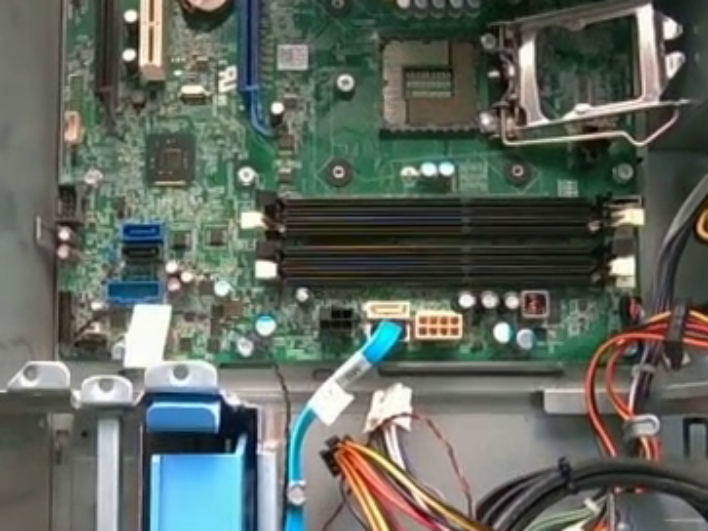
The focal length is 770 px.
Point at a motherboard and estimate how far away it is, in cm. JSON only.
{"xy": [305, 157], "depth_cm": 32.5}
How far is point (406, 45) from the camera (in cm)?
32.5
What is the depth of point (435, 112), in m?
0.322
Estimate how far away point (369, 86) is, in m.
0.326
